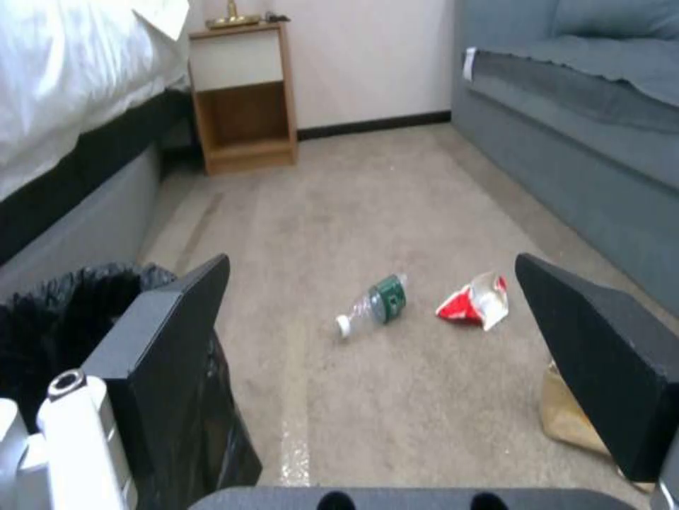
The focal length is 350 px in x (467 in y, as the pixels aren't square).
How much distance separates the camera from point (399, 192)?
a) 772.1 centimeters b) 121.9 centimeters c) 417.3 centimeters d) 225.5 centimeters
b) 121.9 centimeters

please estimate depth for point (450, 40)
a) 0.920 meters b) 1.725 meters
b) 1.725 meters

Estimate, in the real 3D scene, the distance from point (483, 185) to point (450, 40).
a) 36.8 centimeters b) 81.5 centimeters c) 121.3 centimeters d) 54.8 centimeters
b) 81.5 centimeters

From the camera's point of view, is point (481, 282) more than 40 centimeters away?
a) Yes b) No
a) Yes

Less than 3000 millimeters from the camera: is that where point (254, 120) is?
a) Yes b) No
a) Yes

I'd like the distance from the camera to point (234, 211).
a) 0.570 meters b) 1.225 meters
b) 1.225 meters

